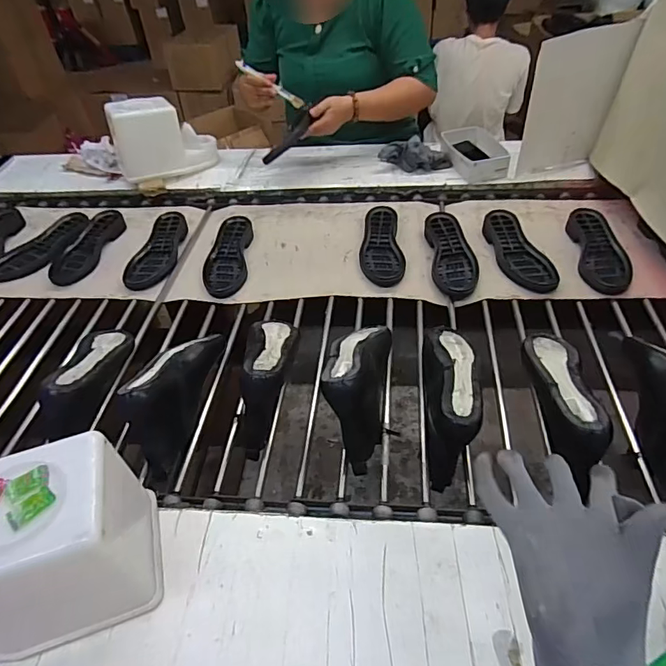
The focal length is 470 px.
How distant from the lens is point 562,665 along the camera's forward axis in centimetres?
30.3

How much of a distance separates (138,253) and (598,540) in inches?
39.49

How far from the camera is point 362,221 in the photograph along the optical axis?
3.560 feet

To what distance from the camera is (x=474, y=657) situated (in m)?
0.464

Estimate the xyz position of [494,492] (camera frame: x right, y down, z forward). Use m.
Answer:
(0.135, 0.132, 0.394)

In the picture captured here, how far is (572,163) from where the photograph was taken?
3.813ft

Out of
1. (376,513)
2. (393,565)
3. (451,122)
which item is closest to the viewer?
(393,565)

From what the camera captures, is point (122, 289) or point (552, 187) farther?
point (552, 187)

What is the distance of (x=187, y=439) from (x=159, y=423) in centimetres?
5.5

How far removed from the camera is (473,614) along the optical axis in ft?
1.607

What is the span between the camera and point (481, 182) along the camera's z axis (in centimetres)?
115.7

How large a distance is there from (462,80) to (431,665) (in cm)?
229.7

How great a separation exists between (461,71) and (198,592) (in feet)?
7.580

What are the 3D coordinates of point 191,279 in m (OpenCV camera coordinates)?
(-0.293, -0.110, 0.976)

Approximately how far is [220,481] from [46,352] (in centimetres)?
45.8

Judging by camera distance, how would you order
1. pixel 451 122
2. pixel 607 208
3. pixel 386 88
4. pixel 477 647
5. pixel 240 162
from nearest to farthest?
pixel 477 647 < pixel 607 208 < pixel 386 88 < pixel 240 162 < pixel 451 122

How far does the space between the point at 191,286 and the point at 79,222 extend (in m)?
0.396

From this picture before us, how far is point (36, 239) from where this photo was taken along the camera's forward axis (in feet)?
3.647

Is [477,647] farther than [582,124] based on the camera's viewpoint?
No

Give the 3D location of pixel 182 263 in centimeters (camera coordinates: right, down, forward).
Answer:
(-32.5, -15.1, 102.0)

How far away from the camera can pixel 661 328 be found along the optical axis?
80.7 centimetres

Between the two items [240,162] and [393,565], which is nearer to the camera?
[393,565]

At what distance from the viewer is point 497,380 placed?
752 mm
